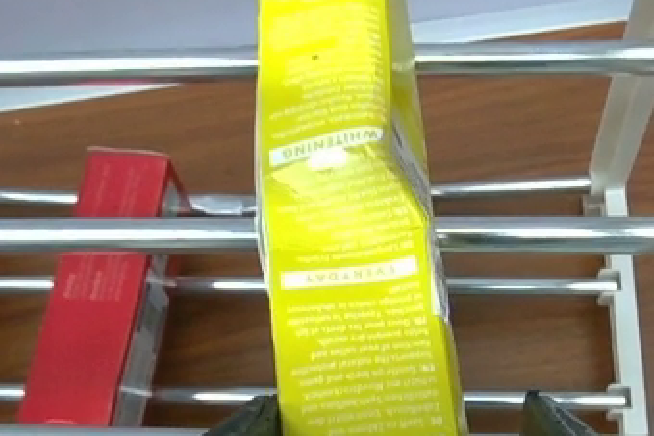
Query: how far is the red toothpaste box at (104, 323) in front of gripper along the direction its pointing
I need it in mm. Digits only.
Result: 121
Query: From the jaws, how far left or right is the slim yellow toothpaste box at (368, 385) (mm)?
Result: left: 6
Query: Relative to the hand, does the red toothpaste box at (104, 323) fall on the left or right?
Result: left
